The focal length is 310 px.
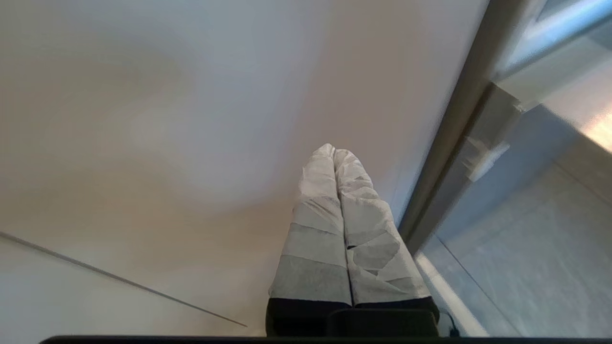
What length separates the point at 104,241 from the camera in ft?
0.970

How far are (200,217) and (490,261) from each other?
3.475ft

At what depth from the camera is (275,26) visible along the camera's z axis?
22.9 cm

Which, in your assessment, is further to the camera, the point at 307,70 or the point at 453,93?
the point at 453,93

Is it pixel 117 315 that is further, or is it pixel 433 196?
pixel 433 196

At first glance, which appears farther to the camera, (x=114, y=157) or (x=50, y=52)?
(x=114, y=157)

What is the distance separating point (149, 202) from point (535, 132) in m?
0.612

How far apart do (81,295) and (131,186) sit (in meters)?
0.166

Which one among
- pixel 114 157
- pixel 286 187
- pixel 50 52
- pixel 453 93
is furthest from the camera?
pixel 453 93

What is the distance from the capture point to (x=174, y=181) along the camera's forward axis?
0.289 meters

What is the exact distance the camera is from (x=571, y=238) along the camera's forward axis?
1069mm

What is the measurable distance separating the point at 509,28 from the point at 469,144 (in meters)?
0.212

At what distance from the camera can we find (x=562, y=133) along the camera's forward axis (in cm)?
68.2

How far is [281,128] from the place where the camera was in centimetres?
31.5

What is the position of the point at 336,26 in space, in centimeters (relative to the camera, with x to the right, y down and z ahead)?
(2.6, -12.1, 25.9)

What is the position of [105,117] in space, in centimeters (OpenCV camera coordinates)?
(-13.5, -3.8, 21.1)

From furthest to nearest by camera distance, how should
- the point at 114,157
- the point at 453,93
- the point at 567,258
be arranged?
the point at 567,258 > the point at 453,93 > the point at 114,157

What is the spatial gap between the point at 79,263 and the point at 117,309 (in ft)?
0.448

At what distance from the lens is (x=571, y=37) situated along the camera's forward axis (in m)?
0.480

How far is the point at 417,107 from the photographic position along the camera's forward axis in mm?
451

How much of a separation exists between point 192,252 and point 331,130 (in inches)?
9.05

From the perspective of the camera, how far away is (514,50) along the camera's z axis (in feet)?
1.392

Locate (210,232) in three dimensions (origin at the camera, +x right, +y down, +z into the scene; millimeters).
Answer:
(-117, 73, 386)
